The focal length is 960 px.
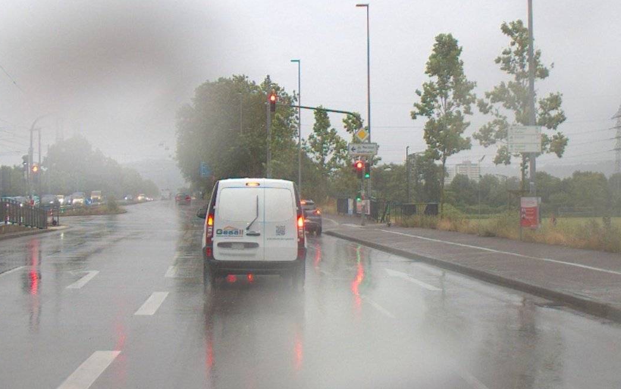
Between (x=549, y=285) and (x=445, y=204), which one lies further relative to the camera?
(x=445, y=204)

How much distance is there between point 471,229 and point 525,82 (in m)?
5.27

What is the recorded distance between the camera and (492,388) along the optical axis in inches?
307

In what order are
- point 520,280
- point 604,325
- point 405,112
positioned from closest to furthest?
point 604,325, point 520,280, point 405,112

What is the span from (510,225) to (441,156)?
548 inches

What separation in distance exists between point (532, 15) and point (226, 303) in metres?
16.7

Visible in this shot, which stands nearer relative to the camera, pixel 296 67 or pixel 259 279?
pixel 259 279

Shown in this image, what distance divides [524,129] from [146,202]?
52.8 ft

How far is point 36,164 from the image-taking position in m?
49.0

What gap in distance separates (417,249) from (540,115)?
31.4 feet

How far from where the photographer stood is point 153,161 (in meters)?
15.5

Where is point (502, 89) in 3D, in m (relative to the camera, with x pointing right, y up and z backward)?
(6.65, 3.46, -33.26)

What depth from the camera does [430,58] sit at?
45307 millimetres

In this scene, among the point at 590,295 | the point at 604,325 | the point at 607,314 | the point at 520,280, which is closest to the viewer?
the point at 604,325

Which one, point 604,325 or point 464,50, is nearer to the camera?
point 604,325

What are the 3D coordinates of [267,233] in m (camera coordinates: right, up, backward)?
(-0.70, -0.61, -15.68)

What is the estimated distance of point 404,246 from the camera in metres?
28.0

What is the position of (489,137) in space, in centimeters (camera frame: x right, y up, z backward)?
(619, 186, -3326)

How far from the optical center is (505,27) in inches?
1347

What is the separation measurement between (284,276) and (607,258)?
316 inches

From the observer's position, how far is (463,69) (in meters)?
45.7

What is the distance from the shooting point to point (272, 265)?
15567 mm

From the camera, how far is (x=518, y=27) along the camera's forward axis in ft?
112
